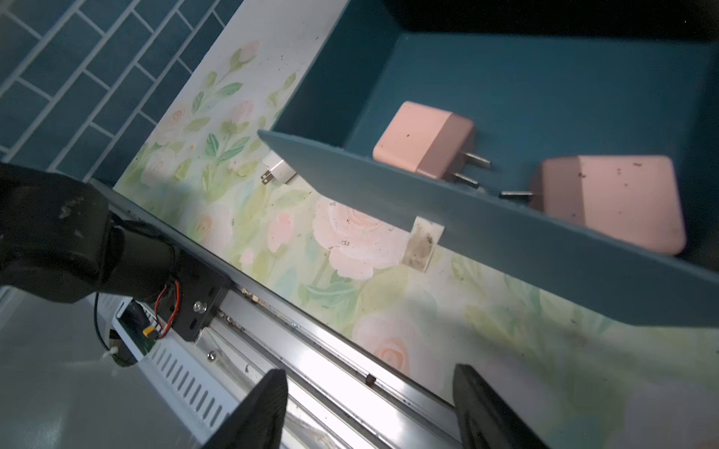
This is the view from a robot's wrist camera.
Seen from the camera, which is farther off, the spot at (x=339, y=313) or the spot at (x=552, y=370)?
The spot at (x=339, y=313)
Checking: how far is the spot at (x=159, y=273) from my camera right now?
Roughly 0.280m
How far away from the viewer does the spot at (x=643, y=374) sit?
Roughly 0.158m
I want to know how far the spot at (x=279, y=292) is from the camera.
Roughly 0.259m
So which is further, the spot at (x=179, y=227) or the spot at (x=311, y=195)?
The spot at (x=179, y=227)
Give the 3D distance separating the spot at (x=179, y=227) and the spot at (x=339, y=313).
Roughly 0.262m
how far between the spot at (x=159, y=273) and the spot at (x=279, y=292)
Roughly 0.143m
